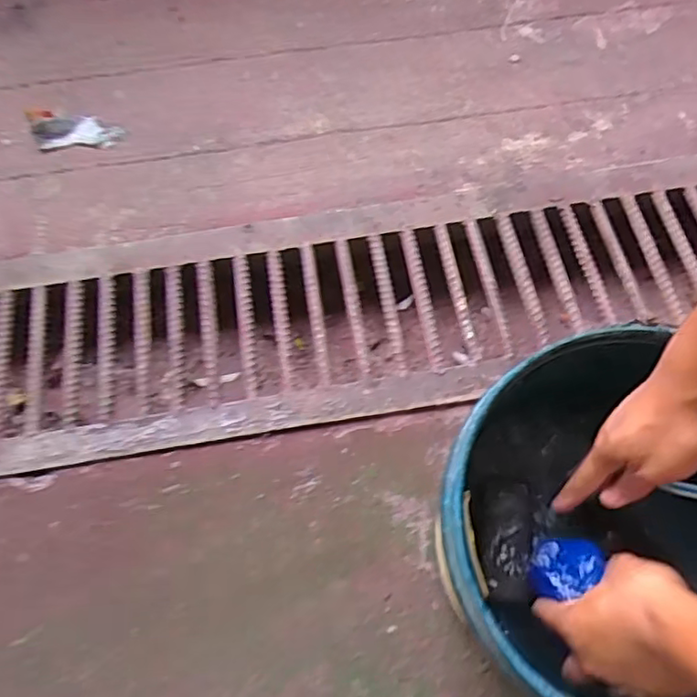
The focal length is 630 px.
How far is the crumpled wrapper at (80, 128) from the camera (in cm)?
103.9
